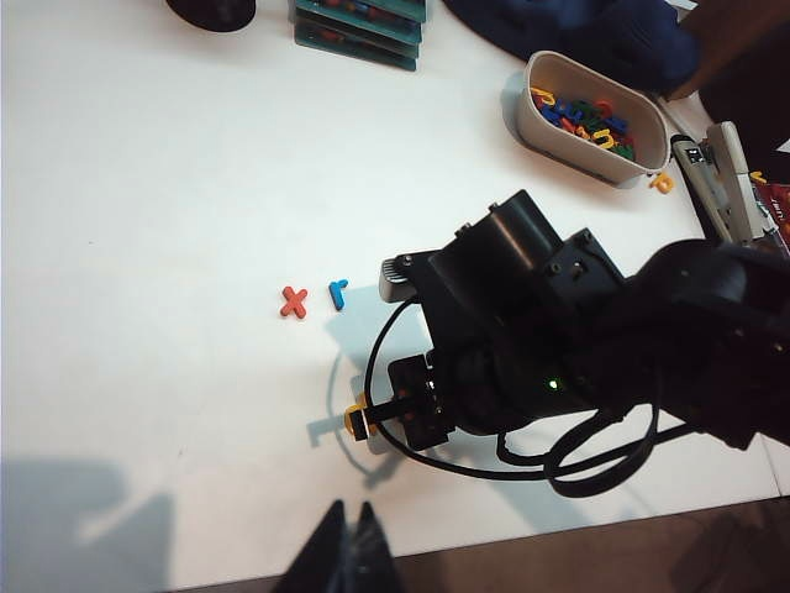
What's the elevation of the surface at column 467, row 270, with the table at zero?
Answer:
21.0 cm
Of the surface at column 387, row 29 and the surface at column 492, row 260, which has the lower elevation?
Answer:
the surface at column 387, row 29
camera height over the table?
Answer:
41.9 cm
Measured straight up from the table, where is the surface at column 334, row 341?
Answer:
0.0 cm
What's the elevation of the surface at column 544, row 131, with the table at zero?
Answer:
3.5 cm
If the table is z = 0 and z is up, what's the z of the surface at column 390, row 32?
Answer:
2.8 cm
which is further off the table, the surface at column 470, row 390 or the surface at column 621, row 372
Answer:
the surface at column 621, row 372
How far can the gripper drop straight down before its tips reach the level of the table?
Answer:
32.0 cm
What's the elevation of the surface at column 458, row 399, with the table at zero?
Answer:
11.9 cm
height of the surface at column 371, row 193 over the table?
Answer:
0.0 cm
